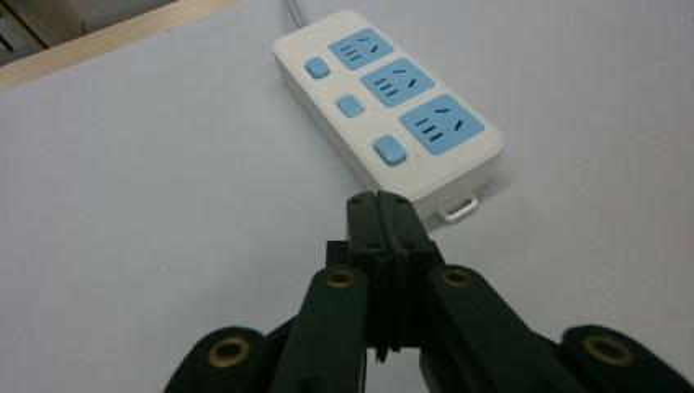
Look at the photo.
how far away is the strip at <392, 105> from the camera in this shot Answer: Looks like 204 millimeters.
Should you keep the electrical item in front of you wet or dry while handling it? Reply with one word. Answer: Dry
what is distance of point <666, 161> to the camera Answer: About 202 millimeters from the camera.
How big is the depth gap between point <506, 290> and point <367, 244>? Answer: Roughly 90 millimeters.
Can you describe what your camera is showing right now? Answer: A white power strip with light blue socket panels and matching blue switches lies on a pale, flat surface. My dark gripper reaches in from the bottom of the view, and a light wood-coloured edge shows at the top left.
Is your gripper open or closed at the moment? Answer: My gripper is closed.
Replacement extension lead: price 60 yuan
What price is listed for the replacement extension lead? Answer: 60 yuan
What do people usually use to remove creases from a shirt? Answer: A clothes iron
